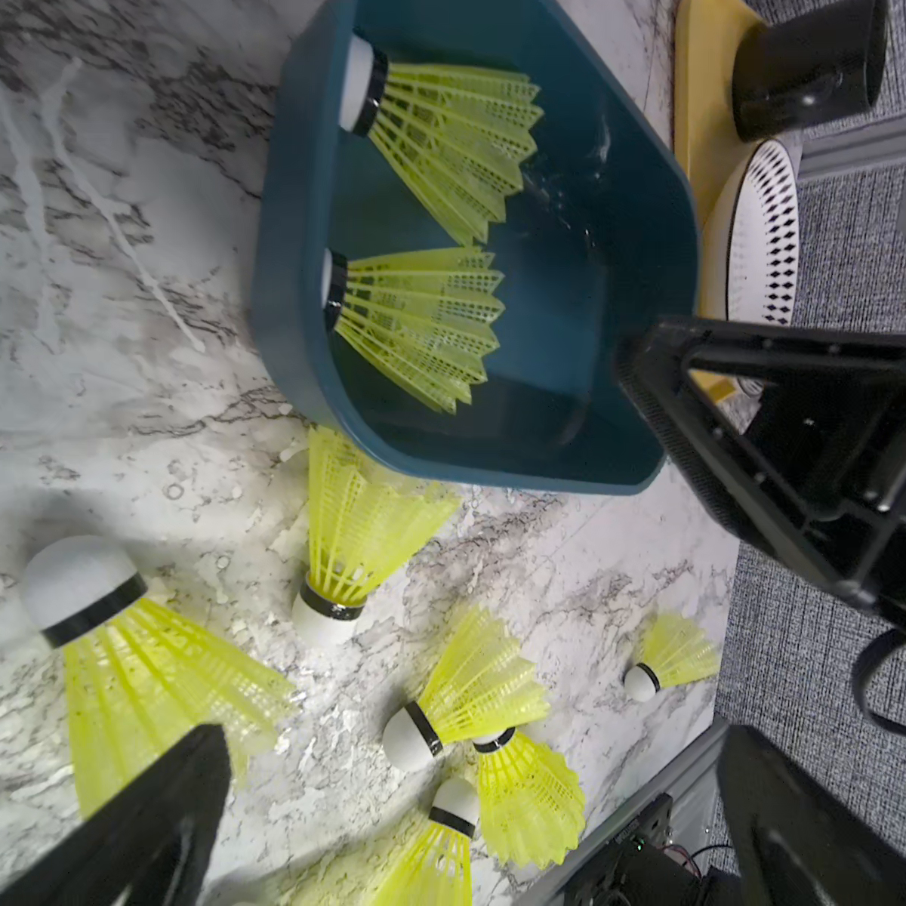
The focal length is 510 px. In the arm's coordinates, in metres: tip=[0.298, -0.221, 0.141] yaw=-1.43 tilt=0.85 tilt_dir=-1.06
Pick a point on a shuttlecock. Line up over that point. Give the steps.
Shuttlecock: at (159, 677)
Going straight down, the gripper lands at: (201, 563)
Error right in the image ≈ -0.026 m
Error up in the image ≈ -0.014 m
Image right, in the arm's axes = (cos(yaw), sin(yaw)) = (cos(-1.43), sin(-1.43)) = (0.140, -0.990)
Image up, in the arm's axes = (-sin(yaw), cos(yaw)) = (0.990, 0.140)
Move = error right × image right + error up × image up = -0.026 × (0.140, -0.990) + (-0.014) × (0.990, 0.140) = (-0.018, 0.024) m
Target = tip + move = (0.298, -0.221) + (-0.018, 0.024) = (0.280, -0.197) m
Distance to move = √((-0.018)² + 0.024²) = 0.030 m
Lined up before the move (within 0.02 m)? 0.030 ≥ 0.02, so no
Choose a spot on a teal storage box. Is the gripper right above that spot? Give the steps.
Teal storage box: at (593, 243)
Going straight down, the gripper lands at: (201, 563)
Error right in the image ≈ 0.237 m
Error up in the image ≈ 0.132 m
Image right, in the arm's axes = (cos(yaw), sin(yaw)) = (cos(-1.43), sin(-1.43)) = (0.140, -0.990)
Image up, in the arm's axes = (-sin(yaw), cos(yaw)) = (0.990, 0.140)
Move = error right × image right + error up × image up = 0.237 × (0.140, -0.990) + 0.132 × (0.990, 0.140) = (0.164, -0.216) m
Target = tip + move = (0.298, -0.221) + (0.164, -0.216) = (0.462, -0.437) m
Distance to move = √(0.164² + (-0.216)²) = 0.271 m
Lined up (within 0.02 m)? 0.271 ≥ 0.02, so no
